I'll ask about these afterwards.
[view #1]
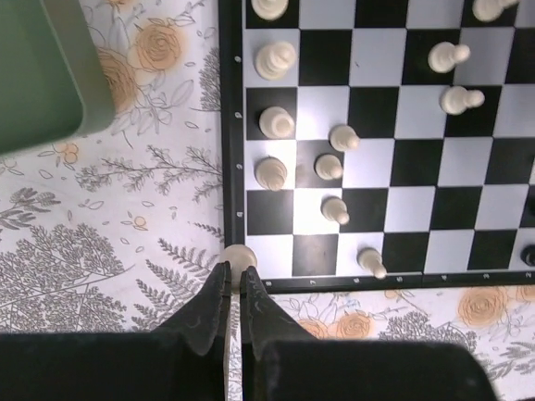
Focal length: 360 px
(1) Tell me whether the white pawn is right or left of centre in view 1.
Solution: right
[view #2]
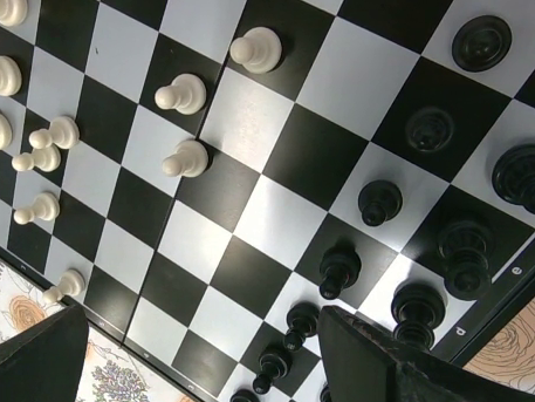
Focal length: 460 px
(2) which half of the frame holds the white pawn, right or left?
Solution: left
